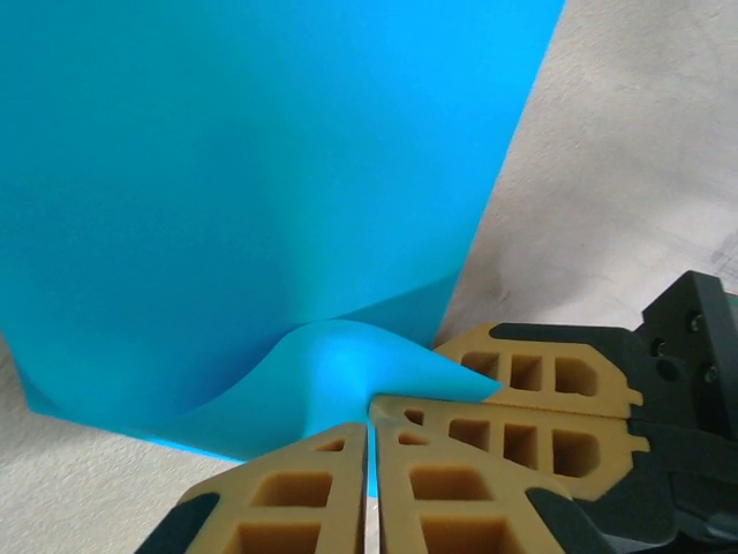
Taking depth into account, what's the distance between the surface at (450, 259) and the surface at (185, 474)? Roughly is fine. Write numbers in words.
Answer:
Eight centimetres.
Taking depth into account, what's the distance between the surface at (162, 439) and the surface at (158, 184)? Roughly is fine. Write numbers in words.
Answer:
Five centimetres.
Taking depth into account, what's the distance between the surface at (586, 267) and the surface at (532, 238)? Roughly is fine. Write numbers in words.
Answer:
Six centimetres.
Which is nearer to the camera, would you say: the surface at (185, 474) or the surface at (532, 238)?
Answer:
The surface at (185, 474).
